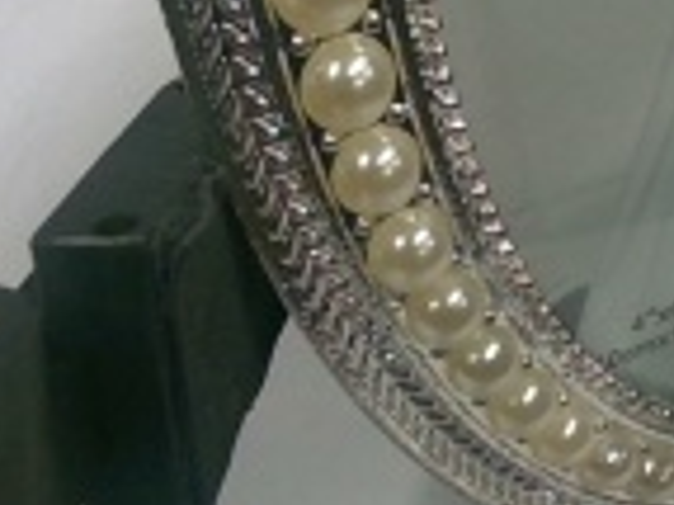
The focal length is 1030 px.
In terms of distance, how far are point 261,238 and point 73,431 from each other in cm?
1.9

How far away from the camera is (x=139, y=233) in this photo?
0.074 m

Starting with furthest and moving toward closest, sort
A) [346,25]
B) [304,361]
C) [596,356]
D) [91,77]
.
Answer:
[91,77], [304,361], [596,356], [346,25]

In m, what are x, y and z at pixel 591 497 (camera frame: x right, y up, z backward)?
(0.024, -0.023, -0.095)

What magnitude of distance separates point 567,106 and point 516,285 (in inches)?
0.63

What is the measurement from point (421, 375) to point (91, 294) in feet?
0.085

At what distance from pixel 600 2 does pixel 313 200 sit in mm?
30

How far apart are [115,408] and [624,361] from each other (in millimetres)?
46

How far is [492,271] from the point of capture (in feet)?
0.266

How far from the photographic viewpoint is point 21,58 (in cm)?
18.7

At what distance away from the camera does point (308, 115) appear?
73 mm

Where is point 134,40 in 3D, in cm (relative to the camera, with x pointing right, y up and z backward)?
(-3.5, 3.8, -18.9)

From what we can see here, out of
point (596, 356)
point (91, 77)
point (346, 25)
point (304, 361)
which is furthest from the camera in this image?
point (91, 77)

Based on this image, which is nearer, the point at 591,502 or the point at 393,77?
the point at 393,77

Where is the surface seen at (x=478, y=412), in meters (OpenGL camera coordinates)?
(0.012, -0.013, -0.086)

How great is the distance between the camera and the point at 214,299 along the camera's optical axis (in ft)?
0.261

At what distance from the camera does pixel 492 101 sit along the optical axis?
8.2 centimetres

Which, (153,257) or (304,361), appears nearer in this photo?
(153,257)

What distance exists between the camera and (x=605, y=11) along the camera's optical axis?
82mm

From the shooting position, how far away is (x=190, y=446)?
78 mm

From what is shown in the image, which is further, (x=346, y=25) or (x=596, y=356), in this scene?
(x=596, y=356)

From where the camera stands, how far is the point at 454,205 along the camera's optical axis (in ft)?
0.257

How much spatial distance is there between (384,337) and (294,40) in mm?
24
